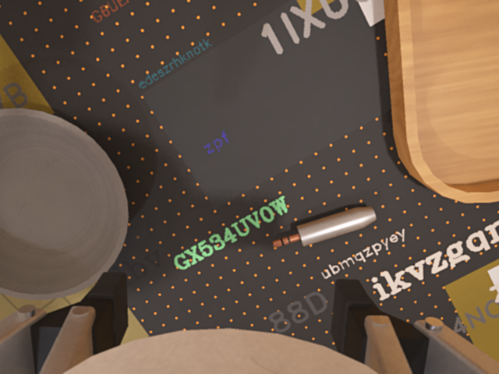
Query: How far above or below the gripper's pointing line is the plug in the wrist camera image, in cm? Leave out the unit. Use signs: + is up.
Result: +0.6
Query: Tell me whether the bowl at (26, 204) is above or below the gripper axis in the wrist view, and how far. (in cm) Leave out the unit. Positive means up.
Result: +1.5
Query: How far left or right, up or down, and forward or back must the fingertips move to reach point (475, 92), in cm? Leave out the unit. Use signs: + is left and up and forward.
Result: (-11.2, +6.9, +7.0)
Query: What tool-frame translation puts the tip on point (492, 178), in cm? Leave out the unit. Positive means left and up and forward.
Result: (-12.6, +2.8, +7.1)
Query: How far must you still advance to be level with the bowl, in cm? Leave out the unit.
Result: 6.5
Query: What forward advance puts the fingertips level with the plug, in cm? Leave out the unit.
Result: 6.2
